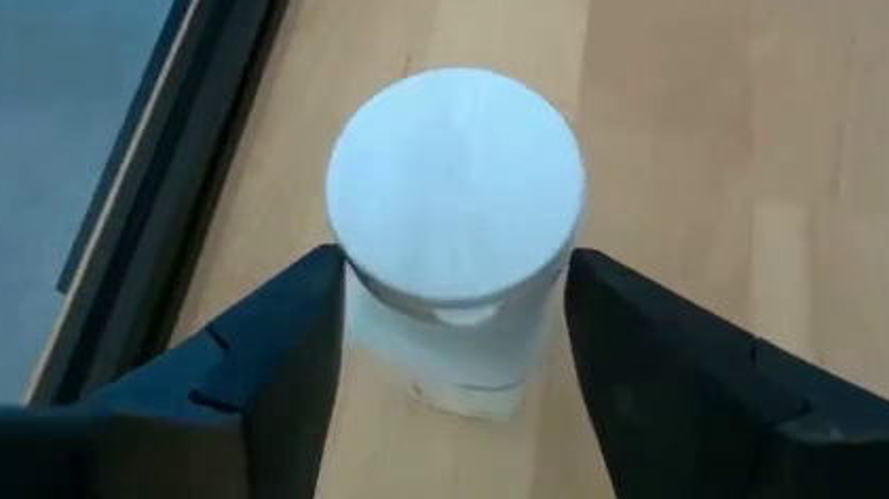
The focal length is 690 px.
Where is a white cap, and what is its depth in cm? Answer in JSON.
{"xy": [455, 178], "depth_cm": 9.8}
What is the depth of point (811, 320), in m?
0.158
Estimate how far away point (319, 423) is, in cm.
8.3
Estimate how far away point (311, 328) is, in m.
0.077
